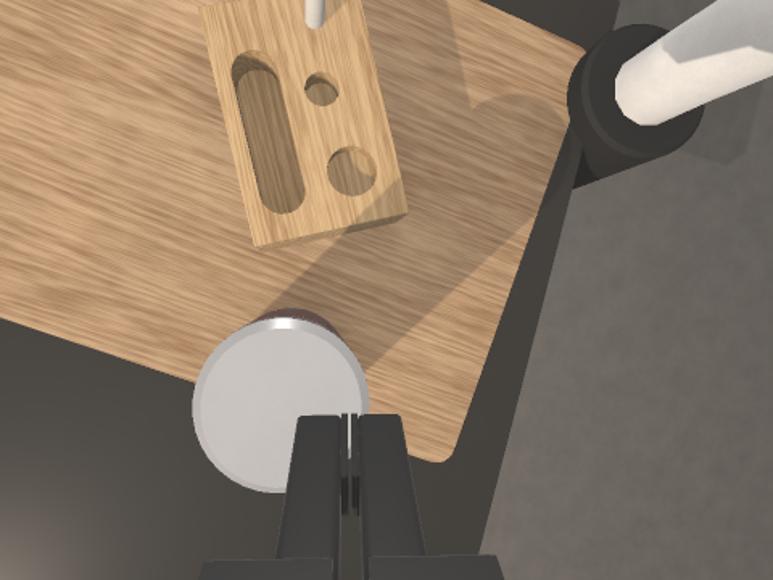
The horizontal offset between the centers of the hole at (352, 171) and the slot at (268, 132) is 5 cm.
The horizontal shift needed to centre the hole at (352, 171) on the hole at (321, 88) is 5 cm.
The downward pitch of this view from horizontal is 80°.
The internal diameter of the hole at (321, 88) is 2 cm.
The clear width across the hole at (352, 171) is 3 cm.
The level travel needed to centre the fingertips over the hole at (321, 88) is 15 cm.
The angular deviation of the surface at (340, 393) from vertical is 90°.
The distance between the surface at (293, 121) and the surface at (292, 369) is 14 cm.
